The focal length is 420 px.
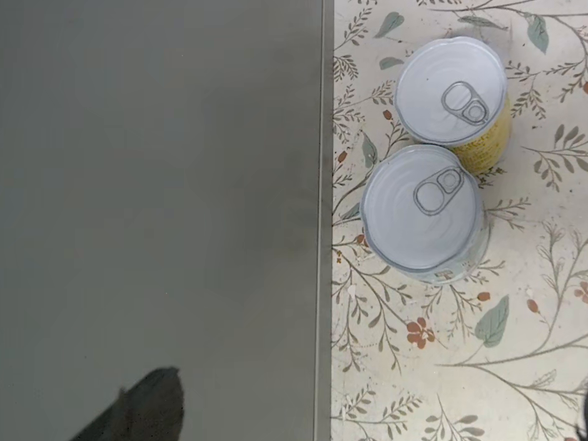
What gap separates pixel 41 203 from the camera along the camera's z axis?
155 millimetres

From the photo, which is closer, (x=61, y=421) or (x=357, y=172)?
(x=61, y=421)

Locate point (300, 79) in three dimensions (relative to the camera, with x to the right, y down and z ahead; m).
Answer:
(0.006, -0.105, 0.327)

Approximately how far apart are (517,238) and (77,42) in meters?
0.261

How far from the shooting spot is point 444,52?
0.851ft

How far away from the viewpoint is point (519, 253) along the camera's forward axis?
265 millimetres

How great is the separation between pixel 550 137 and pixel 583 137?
0.072ft

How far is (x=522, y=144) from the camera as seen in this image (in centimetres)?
27.8

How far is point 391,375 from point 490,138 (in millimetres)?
163

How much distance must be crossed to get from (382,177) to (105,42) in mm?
160

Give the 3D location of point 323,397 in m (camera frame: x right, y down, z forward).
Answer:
(0.024, 0.111, 0.309)

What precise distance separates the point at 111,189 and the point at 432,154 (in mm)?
171

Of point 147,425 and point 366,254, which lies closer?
point 147,425

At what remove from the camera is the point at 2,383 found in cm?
14.5

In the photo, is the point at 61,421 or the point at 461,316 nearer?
the point at 61,421

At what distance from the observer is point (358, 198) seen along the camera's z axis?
1.103 ft

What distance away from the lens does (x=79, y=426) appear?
0.547ft

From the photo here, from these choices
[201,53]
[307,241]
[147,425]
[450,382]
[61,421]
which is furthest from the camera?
[307,241]

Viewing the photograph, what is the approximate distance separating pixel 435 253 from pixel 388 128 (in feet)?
0.440

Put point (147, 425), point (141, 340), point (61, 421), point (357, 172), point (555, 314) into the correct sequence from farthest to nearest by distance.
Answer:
point (357, 172)
point (555, 314)
point (141, 340)
point (61, 421)
point (147, 425)

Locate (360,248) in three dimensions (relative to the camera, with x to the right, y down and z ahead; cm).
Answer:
(5.3, 1.9, 32.6)

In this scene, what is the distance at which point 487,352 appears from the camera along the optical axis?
265 mm

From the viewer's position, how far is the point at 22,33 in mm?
150
